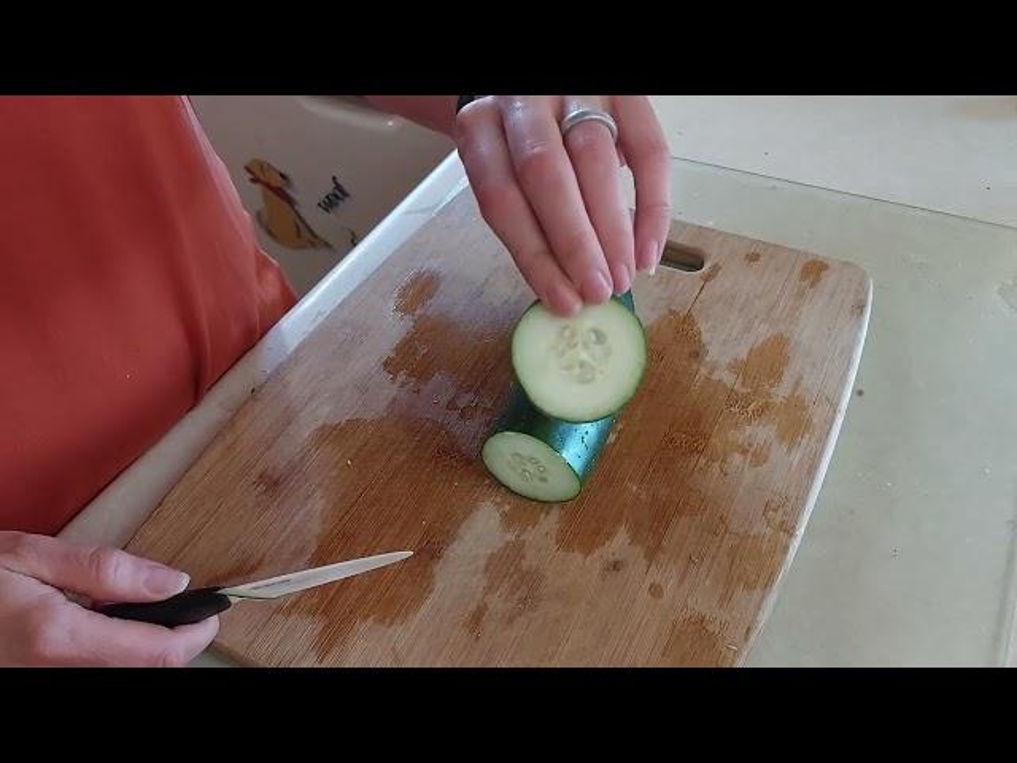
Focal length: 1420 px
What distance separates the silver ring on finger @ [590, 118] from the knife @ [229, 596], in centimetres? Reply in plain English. distance from the silver ring on finger @ [590, 118] to the knife @ [229, 596] is roughly 23 cm
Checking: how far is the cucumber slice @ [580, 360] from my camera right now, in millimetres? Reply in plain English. The estimated depth of the cucumber slice @ [580, 360] from the camera is 576 mm.
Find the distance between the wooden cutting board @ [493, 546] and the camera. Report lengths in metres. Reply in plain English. The wooden cutting board @ [493, 546] appears at a camera distance of 0.57 m.
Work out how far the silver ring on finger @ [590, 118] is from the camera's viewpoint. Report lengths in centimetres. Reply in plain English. The camera sees the silver ring on finger @ [590, 118] at a depth of 56 cm.
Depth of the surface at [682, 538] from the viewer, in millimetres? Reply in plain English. In camera coordinates, the surface at [682, 538] has a depth of 566 mm.
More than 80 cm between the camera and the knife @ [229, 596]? No.
